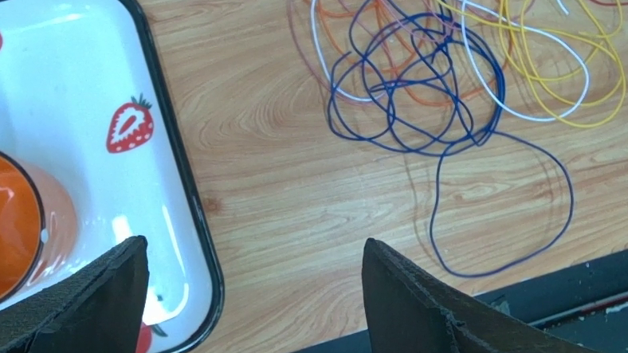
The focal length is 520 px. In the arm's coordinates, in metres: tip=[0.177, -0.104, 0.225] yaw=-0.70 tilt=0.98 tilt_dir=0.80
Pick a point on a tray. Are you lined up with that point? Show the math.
Tray: pixel (64, 50)
Where the gripper would land, going straight down: (224, 242)
Offset right in the picture ≈ -0.114 m
Offset up in the picture ≈ 0.133 m
Picture right, in the arm's axes = (cos(yaw), sin(yaw)) = (cos(-0.70), sin(-0.70)) = (0.765, -0.644)
Picture up, in the arm's axes = (-sin(yaw), cos(yaw)) = (0.644, 0.765)
Move = offset right × picture right + offset up × picture up = -0.114 × (0.765, -0.644) + 0.133 × (0.644, 0.765) = (-0.002, 0.175) m
Target = tip + move = (0.177, -0.104) + (-0.002, 0.175) = (0.175, 0.071) m
Length of the move = √((-0.002)² + 0.175²) = 0.175 m
Lined up (within 0.02 m)? 0.175 ≥ 0.02, so no
